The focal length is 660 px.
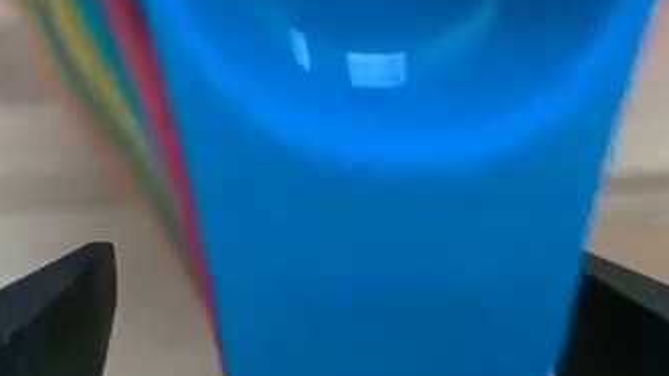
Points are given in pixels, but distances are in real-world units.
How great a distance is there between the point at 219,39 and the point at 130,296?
0.089m

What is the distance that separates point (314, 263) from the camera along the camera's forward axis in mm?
68

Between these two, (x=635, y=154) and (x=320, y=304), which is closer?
(x=320, y=304)

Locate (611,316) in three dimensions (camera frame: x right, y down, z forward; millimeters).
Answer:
(35, 16, 89)

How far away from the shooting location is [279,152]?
0.213ft

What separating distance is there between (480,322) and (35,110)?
0.101 meters

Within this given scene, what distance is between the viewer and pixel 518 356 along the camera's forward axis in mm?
76

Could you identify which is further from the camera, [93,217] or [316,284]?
[93,217]

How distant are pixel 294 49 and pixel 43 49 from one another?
0.241 feet

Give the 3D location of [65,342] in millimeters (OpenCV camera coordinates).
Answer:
(-35, 20, 83)

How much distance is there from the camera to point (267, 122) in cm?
6.4

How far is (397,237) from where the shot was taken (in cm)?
6.9

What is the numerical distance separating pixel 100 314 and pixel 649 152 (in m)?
0.120

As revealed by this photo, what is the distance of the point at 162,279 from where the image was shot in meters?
0.140

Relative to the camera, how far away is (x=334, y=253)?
6.8 centimetres

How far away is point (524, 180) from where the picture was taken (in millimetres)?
70

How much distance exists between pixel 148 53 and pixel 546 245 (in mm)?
47

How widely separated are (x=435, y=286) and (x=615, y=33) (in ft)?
0.105

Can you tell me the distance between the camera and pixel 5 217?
13.3 centimetres

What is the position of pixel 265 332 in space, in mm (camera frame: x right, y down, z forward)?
(-7, 15, 69)

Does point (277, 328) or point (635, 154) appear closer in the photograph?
point (277, 328)
